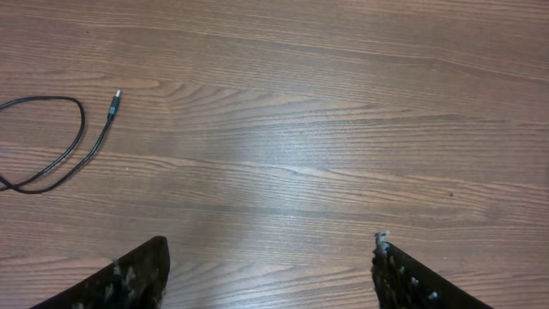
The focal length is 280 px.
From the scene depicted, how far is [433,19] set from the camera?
20.69 inches

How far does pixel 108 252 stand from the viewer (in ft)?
1.398

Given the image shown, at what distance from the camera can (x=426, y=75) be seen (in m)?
0.515

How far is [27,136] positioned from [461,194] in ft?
2.399

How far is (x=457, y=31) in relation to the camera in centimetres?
53.0

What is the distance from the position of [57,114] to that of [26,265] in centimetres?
23.1

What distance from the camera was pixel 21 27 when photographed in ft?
1.427

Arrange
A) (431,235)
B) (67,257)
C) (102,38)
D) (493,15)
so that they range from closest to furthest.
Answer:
(67,257) → (102,38) → (431,235) → (493,15)

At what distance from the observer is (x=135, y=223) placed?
434 millimetres

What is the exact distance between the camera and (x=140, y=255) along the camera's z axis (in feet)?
0.251

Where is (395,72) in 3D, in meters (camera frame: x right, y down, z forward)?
(0.220, -0.151, 0.508)

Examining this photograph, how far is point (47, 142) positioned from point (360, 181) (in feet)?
1.666

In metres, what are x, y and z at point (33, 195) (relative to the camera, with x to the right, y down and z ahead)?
(-0.368, 0.061, 0.419)

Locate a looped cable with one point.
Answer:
(83, 124)

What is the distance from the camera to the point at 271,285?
453mm

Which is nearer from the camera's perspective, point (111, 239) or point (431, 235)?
point (111, 239)

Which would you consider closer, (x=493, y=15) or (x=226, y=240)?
(x=226, y=240)

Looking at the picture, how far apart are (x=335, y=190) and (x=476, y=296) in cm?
32.2
